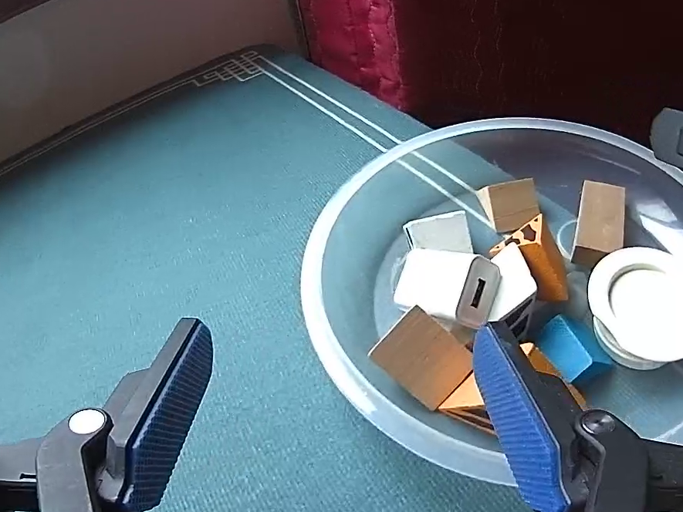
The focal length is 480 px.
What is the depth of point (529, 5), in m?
0.373
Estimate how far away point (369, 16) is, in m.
0.367
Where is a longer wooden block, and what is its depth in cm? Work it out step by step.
Pixel: (422, 355)
Edge pixels: (399, 385), (448, 331)
Size in the image = sqrt((448 - 399)^2 + (385 - 331)^2) = 73 px
True size ≈ 2.9 cm
Distance = focal length * true size / size in the image = 480 * 2.9 / 73 = 19.1 cm
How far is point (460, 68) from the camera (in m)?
0.376
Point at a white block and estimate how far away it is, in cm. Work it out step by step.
Pixel: (452, 286)
Edge pixels: (437, 318), (457, 252)
Size in the image = sqrt((457 - 437)^2 + (318 - 252)^2) = 69 px
True size ≈ 2.8 cm
Distance = focal length * true size / size in the image = 480 * 2.8 / 69 = 19.5 cm
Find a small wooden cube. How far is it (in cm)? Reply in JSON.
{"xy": [508, 203], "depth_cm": 26.1}
